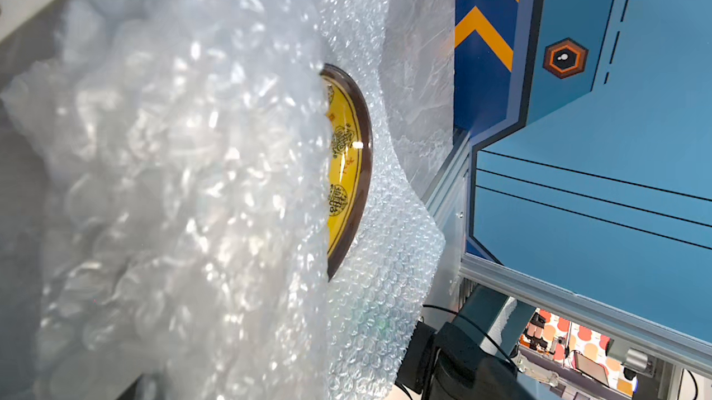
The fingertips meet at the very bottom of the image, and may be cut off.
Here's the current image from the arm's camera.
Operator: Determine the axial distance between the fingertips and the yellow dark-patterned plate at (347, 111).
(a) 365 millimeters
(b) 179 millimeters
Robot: (b) 179 millimeters
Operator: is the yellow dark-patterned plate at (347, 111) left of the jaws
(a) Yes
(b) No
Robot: (b) No
